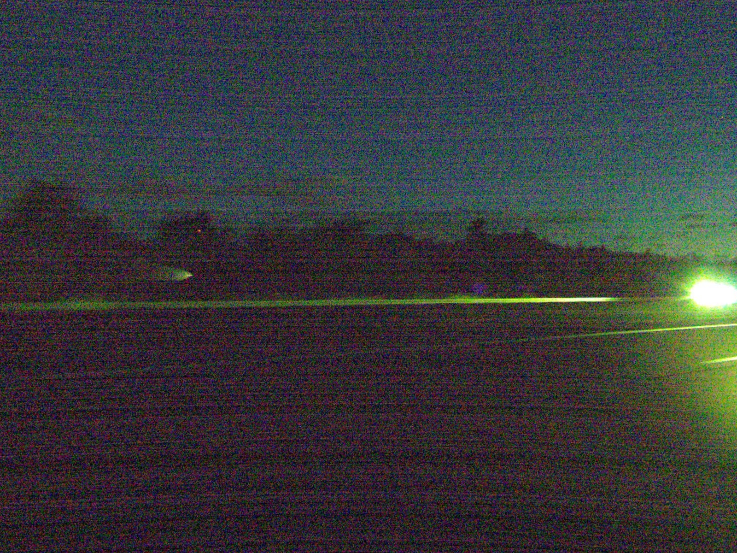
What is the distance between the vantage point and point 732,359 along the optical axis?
9.29 m

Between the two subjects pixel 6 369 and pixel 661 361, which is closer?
pixel 6 369

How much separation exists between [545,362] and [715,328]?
1082 centimetres

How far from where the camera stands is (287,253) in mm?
32948

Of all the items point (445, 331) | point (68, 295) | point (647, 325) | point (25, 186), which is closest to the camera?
point (445, 331)

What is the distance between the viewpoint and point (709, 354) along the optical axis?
31.9ft

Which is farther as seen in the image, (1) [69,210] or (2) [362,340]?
(1) [69,210]

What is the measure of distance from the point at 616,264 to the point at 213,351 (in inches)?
2281

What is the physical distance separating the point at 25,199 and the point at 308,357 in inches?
3285

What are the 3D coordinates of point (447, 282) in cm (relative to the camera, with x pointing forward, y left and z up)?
(4082, -707, -53)

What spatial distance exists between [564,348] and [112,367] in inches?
351

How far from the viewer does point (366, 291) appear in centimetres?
4055

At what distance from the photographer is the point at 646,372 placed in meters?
7.58

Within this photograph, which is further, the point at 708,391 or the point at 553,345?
the point at 553,345

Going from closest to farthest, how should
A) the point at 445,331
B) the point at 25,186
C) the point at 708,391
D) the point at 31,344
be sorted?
the point at 708,391, the point at 31,344, the point at 445,331, the point at 25,186

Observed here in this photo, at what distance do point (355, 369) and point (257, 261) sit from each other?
90.4ft

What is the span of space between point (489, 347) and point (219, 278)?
23.6m

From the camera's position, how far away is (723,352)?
10156 millimetres

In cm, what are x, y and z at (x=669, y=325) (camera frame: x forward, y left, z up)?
(1641, -1075, -167)

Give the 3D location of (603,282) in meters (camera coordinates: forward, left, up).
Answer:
(54.31, -27.84, -0.67)

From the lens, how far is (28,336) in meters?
7.99

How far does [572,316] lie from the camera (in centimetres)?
1618

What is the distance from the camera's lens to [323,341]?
10.4 metres
